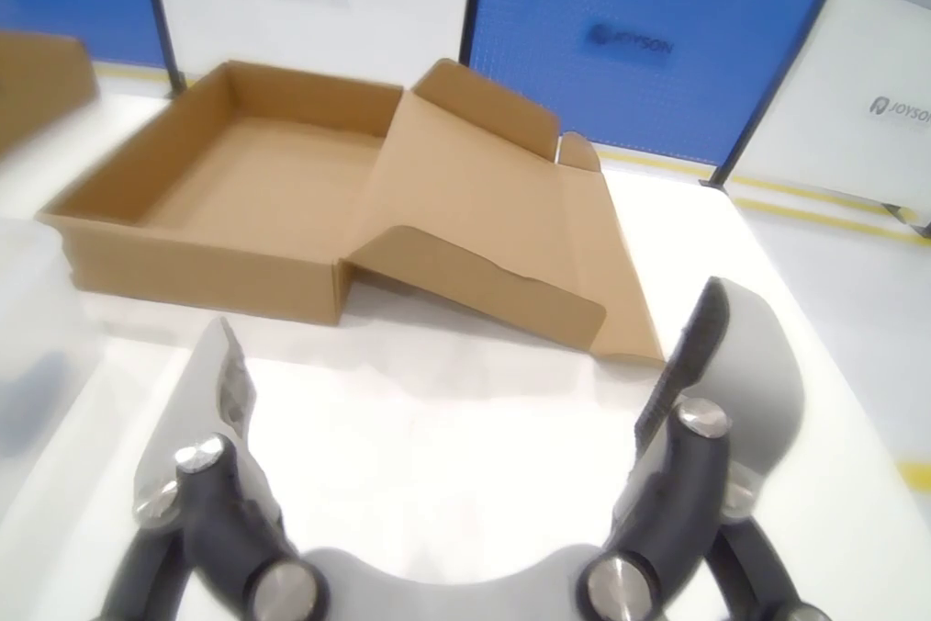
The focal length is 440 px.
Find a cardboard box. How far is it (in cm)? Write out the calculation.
Position in the image: (266, 184)
Opposite edges: (111, 158), (615, 220)
Apparent size = √((615 - 111)² + (220 - 158)²) = 508 px
True size ≈ 48.9 cm
Depth = focal length · true size / apparent size = 440 · 48.9 / 508 = 42.4 cm
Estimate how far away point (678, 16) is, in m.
1.949
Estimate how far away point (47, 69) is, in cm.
49.8
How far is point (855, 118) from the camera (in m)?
2.212
